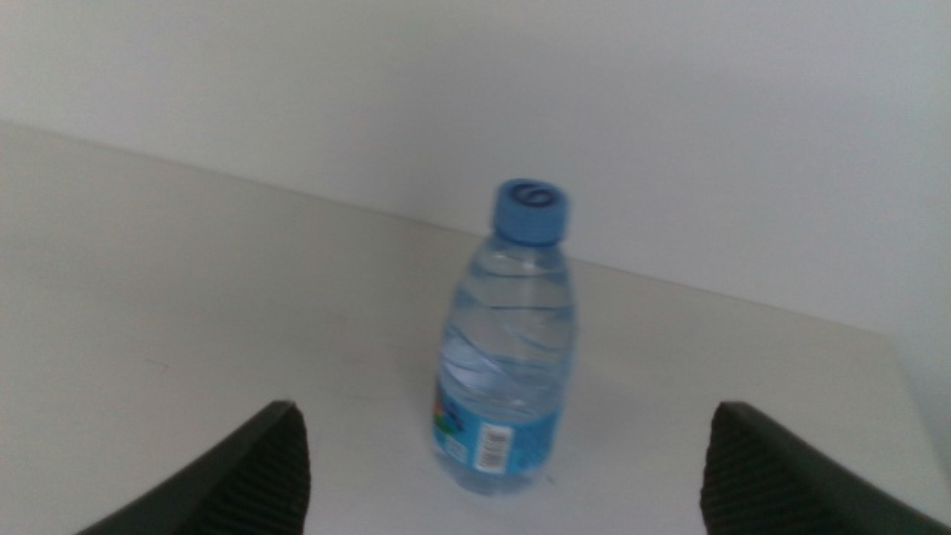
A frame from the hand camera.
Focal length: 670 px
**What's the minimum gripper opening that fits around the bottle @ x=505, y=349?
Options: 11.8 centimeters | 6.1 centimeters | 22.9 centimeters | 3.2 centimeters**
6.1 centimeters

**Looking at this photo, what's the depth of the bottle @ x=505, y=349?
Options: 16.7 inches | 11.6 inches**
11.6 inches

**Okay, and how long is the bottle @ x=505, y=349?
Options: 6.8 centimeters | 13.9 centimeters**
13.9 centimeters

